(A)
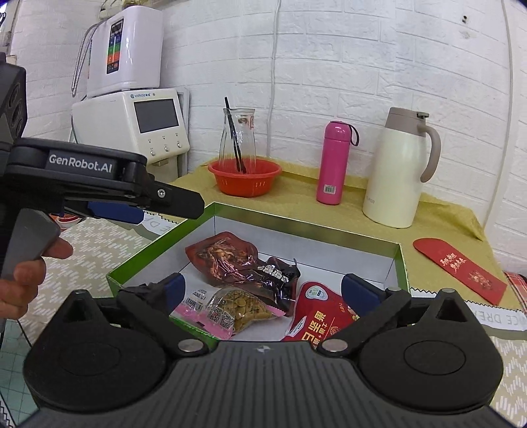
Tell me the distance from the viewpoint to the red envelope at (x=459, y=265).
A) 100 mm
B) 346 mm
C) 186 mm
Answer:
B) 346 mm
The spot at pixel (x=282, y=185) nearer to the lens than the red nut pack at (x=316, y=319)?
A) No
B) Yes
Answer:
A) No
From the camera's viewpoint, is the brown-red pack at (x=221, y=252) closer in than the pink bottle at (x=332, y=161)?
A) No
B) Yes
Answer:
B) Yes
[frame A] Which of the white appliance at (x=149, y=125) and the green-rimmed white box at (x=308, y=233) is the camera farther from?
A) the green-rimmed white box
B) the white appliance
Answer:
B) the white appliance
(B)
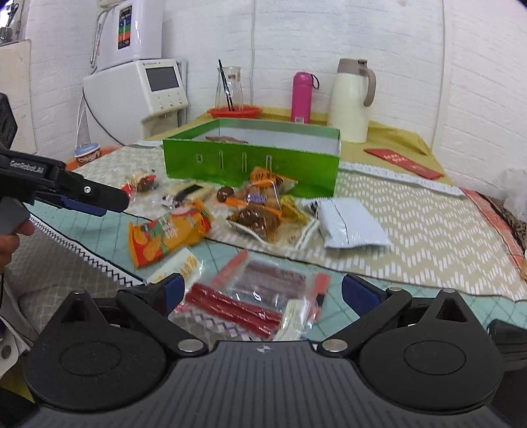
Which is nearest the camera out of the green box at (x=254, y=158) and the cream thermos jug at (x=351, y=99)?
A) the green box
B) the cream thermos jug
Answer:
A) the green box
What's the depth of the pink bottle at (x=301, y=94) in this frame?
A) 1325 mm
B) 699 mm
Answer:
B) 699 mm
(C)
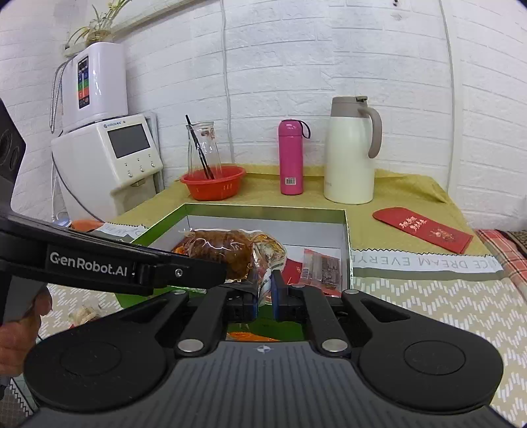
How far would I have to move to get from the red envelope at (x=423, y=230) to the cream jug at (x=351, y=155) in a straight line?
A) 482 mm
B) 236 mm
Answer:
B) 236 mm
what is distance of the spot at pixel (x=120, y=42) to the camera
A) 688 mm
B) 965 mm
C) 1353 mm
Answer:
A) 688 mm
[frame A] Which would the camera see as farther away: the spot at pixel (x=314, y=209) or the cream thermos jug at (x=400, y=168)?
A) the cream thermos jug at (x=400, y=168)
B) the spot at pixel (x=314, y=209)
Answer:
B) the spot at pixel (x=314, y=209)
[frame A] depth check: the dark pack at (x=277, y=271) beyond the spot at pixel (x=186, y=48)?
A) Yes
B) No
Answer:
B) No
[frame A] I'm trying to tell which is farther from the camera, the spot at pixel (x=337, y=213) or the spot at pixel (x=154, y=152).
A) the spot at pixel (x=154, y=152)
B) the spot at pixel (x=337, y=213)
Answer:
A) the spot at pixel (x=154, y=152)
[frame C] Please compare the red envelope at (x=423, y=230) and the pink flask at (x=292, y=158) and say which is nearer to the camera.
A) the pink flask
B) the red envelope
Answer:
B) the red envelope
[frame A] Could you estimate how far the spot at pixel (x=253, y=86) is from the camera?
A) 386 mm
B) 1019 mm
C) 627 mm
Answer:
C) 627 mm
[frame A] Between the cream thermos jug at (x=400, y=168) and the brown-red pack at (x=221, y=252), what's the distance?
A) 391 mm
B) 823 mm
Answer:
A) 391 mm
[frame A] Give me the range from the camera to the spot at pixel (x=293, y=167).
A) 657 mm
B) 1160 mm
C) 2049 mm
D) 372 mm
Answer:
A) 657 mm
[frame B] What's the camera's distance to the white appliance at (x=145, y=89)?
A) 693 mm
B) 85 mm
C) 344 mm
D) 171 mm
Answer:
A) 693 mm
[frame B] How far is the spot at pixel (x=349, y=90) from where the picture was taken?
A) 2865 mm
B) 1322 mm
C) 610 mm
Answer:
C) 610 mm
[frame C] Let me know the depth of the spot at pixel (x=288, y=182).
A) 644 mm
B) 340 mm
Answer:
A) 644 mm
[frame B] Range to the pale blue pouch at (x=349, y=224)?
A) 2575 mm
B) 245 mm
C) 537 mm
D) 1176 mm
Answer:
B) 245 mm
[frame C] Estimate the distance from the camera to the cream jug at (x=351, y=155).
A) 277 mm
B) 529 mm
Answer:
B) 529 mm
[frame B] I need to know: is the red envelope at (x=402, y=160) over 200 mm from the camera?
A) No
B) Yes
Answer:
B) Yes
